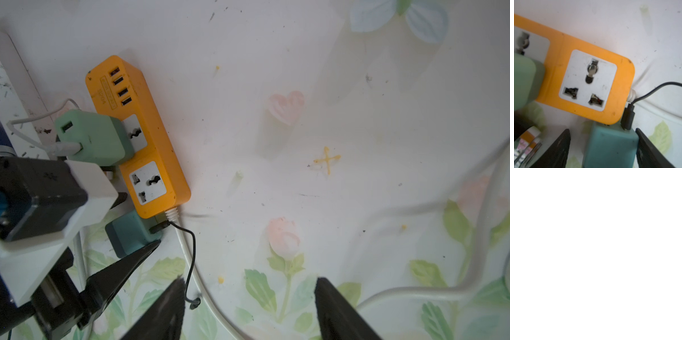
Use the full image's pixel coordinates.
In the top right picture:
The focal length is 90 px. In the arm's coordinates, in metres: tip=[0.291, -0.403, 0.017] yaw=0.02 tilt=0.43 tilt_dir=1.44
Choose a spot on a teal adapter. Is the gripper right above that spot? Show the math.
Teal adapter: at (611, 145)
Spot straight below the gripper: (603, 134)
Gap right in the image: about 0.004 m
Gap up in the image: about 0.007 m, ignoring height (the point only appears below the landing spot because of the viewpoint)
Image right, in the arm's axes = (cos(yaw), sin(yaw)) = (cos(0.02), sin(0.02)) = (1.000, 0.020)
Image up, in the arm's axes = (-sin(yaw), cos(yaw)) = (-0.020, 1.000)
Move = gap right * image right + gap up * image up = 0.004 * (1.000, 0.020) + 0.007 * (-0.020, 1.000) = (0.004, 0.007) m
Goal = tip + move = (0.291, -0.403) + (0.004, 0.007) = (0.295, -0.396) m
Length of the move = sqrt(0.004^2 + 0.007^2) = 0.008 m
Lined up (within 0.02 m)? 0.008 < 0.02, so yes
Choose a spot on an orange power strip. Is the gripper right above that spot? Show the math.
Orange power strip: at (558, 58)
Spot straight below the gripper: (603, 134)
Gap right in the image: about -0.033 m
Gap up in the image: about 0.067 m
Image right, in the arm's axes = (cos(yaw), sin(yaw)) = (cos(0.02), sin(0.02)) = (1.000, 0.020)
Image up, in the arm's axes = (-sin(yaw), cos(yaw)) = (-0.020, 1.000)
Move = gap right * image right + gap up * image up = -0.033 * (1.000, 0.020) + 0.067 * (-0.020, 1.000) = (-0.034, 0.066) m
Goal = tip + move = (0.291, -0.403) + (-0.034, 0.066) = (0.257, -0.337) m
Length of the move = sqrt((-0.034)^2 + 0.066^2) = 0.074 m
Lined up (within 0.02 m)? 0.074 >= 0.02, so no
